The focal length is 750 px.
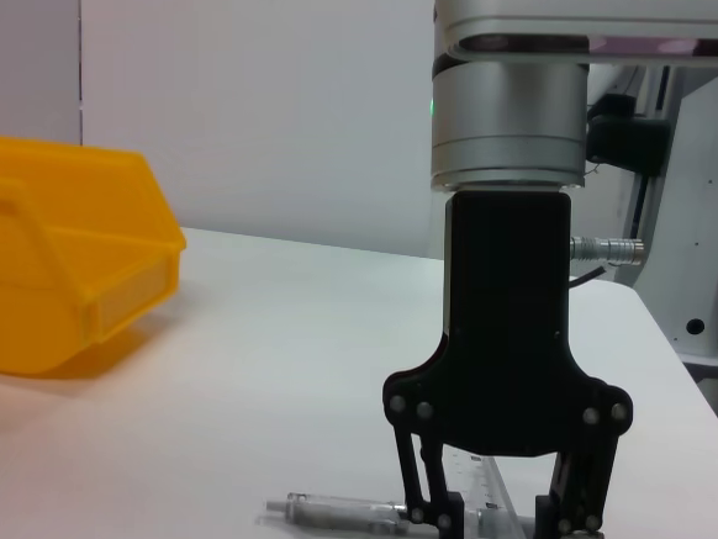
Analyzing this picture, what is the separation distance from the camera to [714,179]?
1799 mm

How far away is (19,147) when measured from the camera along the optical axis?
0.53m

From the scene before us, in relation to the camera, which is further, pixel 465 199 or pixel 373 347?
pixel 373 347

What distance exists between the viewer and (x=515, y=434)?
251mm

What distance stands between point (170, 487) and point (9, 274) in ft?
0.52

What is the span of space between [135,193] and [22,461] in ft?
0.72

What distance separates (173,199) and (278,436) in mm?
505

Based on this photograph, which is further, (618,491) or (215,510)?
(618,491)

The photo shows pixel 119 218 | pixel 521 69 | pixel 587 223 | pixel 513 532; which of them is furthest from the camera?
pixel 587 223

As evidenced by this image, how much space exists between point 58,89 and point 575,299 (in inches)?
22.08

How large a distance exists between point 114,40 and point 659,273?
5.031 ft

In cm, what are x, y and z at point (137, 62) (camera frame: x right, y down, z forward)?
(-23.8, -22.3, 80.9)

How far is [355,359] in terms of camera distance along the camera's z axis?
0.52 m

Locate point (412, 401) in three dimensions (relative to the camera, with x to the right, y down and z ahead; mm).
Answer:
(18, 45, 257)

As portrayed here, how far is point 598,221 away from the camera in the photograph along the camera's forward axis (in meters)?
2.26

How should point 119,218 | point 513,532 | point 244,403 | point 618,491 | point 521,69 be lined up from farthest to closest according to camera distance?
point 119,218 → point 244,403 → point 618,491 → point 513,532 → point 521,69

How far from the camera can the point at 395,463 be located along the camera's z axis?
1.282ft

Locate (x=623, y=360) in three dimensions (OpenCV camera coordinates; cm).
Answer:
(19.6, 6.8, 56.4)

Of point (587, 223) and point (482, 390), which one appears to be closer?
point (482, 390)

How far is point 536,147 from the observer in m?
0.24

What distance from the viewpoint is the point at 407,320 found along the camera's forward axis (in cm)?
60.4

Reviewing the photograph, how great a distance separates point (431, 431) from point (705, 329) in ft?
6.02

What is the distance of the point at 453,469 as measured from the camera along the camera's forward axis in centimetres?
38.1
